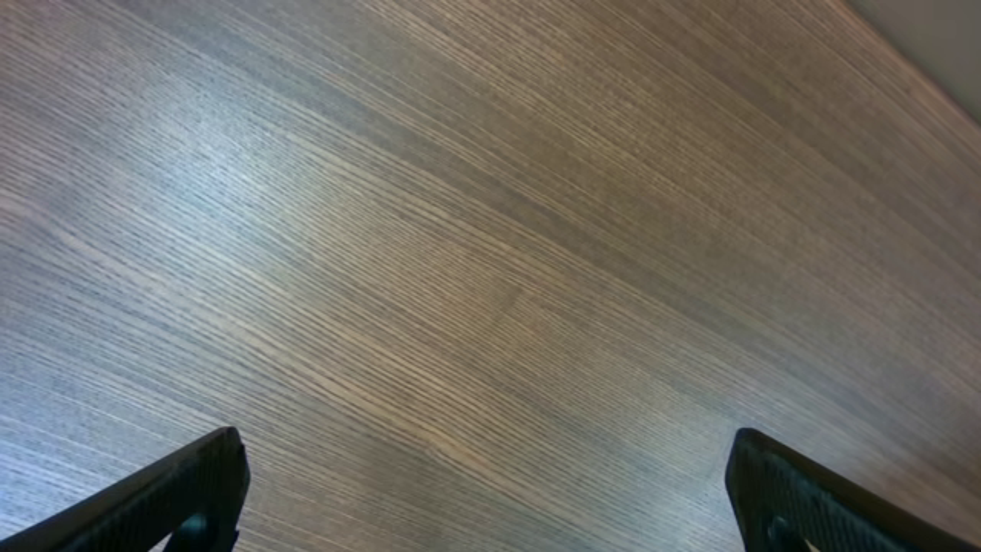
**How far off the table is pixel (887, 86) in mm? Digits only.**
0

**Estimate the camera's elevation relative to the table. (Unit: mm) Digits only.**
261

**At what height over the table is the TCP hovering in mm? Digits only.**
168

